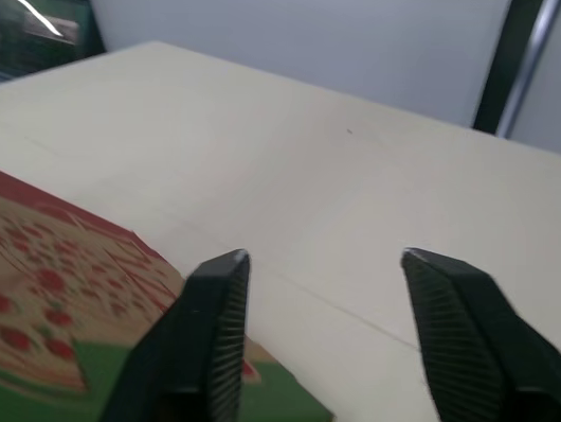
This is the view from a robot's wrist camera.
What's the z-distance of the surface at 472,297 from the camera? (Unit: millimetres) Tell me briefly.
The surface at 472,297 lies at roughly 70mm from the camera.

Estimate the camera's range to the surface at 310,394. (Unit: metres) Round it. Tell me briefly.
The range from the camera to the surface at 310,394 is 0.25m.

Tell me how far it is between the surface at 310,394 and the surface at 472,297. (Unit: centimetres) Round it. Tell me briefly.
From the surface at 310,394 to the surface at 472,297 it is 21cm.

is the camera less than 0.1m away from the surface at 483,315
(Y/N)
Y

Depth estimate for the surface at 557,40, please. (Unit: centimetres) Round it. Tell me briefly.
The range from the camera to the surface at 557,40 is 67cm.

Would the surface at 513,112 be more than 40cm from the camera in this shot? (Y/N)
Y

